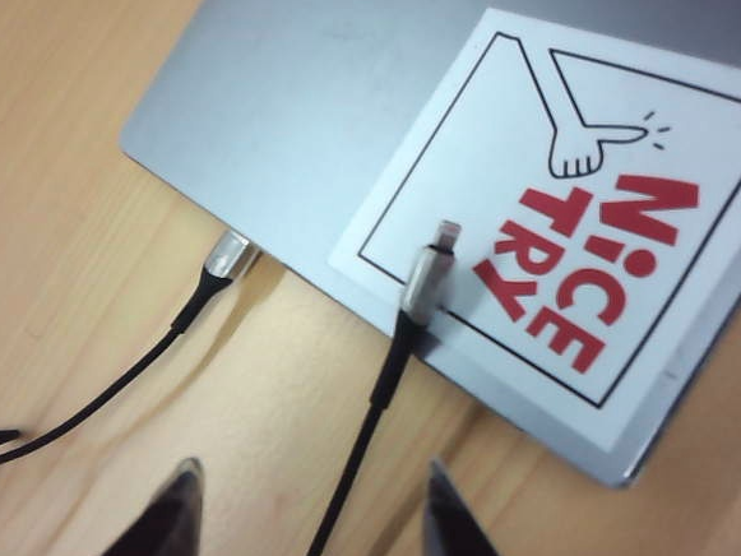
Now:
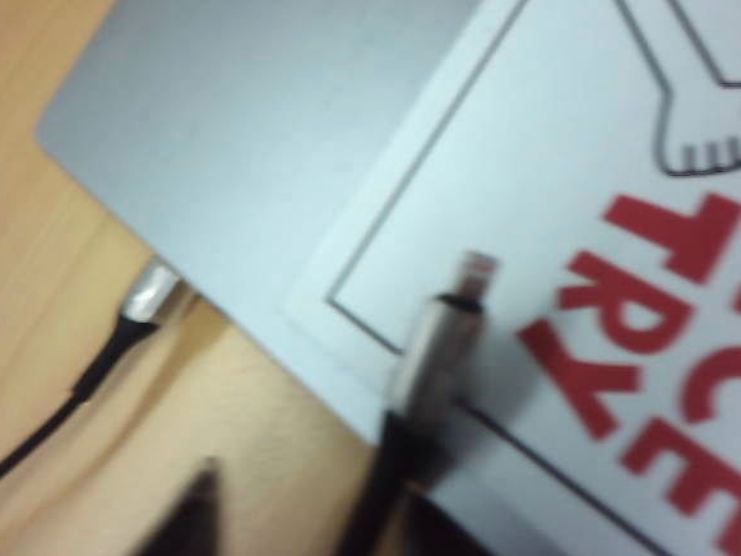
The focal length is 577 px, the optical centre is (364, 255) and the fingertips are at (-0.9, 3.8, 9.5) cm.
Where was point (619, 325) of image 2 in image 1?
[527, 260]
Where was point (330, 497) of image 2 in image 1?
[360, 382]
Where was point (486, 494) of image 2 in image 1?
[457, 355]
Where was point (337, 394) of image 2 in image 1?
[366, 309]
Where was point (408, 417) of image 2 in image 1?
[412, 313]
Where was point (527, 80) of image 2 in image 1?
[477, 119]
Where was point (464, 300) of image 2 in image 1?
[442, 248]
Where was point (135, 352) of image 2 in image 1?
[214, 300]
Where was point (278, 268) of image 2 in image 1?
[323, 235]
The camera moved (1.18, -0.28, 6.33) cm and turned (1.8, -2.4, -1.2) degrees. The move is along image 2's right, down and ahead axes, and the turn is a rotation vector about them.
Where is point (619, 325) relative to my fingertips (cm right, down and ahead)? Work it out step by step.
In image 1: (527, 260)
Lens distortion: small
Without the rotation = (527, 260) rotated by (-1.8, 2.4, 1.2) degrees = (553, 282)
Shift in x = 553 - 619 = -66 px
Pixels from centre = 553 - 364 = 189 px
Depth = (focal length × move right - pixels from centre × move ahead) / shift = (577 × 1.18 - 189 × 6.33) / (-66) = (680.86 - 1196.37) / (-66) = -515.51 / (-66) = 7.8 cm
Right of the camera = (x - centre x) × depth / focal length = (619 - 364) × 7.8 / 577 = 3.4 cm
Down from the camera = (y - centre y) × depth / focal length = (325 - 255) × 7.8 / 577 = 0.9 cm
Offset = (right, down, depth) - fingertips = (3.4, 0.9, 7.8) - (-0.9, 3.8, 9.5) = (4.3, -2.9, -1.7) cm
Between the fingers? no
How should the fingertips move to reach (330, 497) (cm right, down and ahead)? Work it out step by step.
In image 1: (360, 382)
Lens distortion: small
Without the rotation = (360, 382) rotated by (-1.8, 2.4, 1.2) degrees = (381, 401)
Shift in y = 401 - 497 = -96 px
Pixels from centre = 401 - 255 = 146 px
Depth = (focal length × move down - pixels from centre × move ahead) / shift = (577 × (-0.28) - 146 × 6.33) / (-96) = (-161.56 - 924.18) / (-96) = -1085.74 / (-96) = 11.3 cm
Right of the camera = (x - centre x) × depth / focal length = (330 - 364) × 11.3 / 577 = -0.7 cm
Down from the camera = (y - centre y) × depth / focal length = (497 - 255) × 11.3 / 577 = 4.7 cm
Offset = (right, down, depth) - fingertips = (-0.7, 4.7, 11.3) - (-0.9, 3.8, 9.5) = (0.2, 0.9, 1.8) cm
Between the fingers? maybe
